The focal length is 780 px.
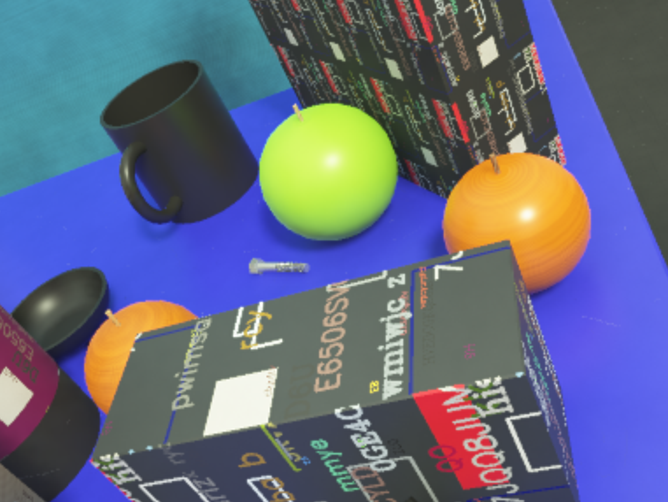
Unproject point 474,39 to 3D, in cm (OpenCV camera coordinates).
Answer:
(6.8, -10.3, 38.3)

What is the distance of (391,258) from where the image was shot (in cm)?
45.0

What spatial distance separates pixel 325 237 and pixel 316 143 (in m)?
0.058

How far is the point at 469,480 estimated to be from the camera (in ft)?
0.899

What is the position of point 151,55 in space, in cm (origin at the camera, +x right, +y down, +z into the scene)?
(-19.9, -21.3, 86.2)

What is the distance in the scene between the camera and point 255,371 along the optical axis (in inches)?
11.23

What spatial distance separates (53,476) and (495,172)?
27.7cm

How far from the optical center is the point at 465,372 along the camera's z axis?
244 millimetres

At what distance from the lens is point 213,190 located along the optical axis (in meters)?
0.559

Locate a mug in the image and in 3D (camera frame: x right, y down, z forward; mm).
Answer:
(179,144), at (-105, -72, 534)

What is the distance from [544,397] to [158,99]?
422 millimetres

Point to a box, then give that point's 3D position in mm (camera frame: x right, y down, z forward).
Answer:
(346,416), at (4, 55, 256)

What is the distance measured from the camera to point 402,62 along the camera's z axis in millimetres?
405

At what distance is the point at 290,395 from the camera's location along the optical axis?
26.8 centimetres

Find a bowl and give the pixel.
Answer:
(65, 309)

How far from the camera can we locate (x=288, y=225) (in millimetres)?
461
